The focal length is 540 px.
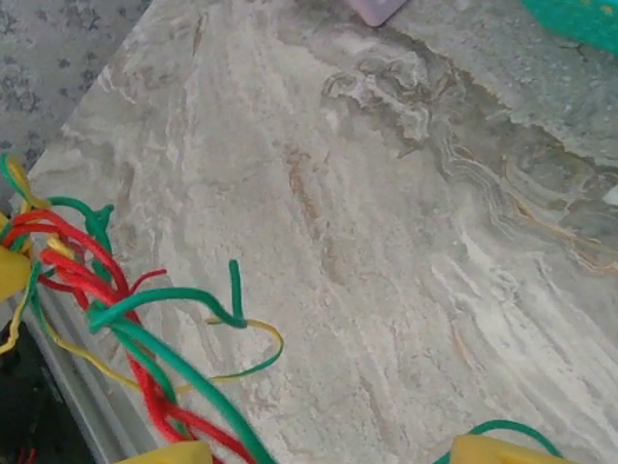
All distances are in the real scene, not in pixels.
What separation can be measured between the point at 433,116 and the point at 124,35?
18.20 inches

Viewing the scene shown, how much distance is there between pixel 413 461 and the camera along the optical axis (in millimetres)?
268

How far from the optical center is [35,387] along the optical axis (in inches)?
17.25

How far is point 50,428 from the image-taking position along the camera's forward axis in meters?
0.419

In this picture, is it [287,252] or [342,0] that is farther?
[342,0]

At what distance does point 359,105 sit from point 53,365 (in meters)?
0.331

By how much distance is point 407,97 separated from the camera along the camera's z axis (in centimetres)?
35.9

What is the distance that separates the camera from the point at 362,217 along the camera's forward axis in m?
0.343

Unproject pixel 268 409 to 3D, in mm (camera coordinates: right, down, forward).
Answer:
(-25, 109, 326)

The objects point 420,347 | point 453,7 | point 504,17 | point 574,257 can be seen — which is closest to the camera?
point 574,257

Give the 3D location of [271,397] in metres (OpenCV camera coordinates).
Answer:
(-0.023, 0.102, 0.328)

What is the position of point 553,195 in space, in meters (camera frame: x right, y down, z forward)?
(0.130, -0.019, 0.282)

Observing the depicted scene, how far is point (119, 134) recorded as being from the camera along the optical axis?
1.741ft

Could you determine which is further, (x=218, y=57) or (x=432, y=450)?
(x=218, y=57)

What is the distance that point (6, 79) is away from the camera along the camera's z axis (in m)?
0.602

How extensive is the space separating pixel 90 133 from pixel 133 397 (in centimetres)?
29.4

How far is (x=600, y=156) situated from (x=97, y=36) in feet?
1.864

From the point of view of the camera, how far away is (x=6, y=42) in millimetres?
586

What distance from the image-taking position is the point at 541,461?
76 millimetres

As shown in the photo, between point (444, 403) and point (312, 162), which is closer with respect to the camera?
point (444, 403)

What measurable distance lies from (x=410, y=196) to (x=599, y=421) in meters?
0.160

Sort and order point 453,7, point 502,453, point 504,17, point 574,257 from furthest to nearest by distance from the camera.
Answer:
point 453,7 → point 504,17 → point 574,257 → point 502,453

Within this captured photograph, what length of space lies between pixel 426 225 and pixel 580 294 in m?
0.093
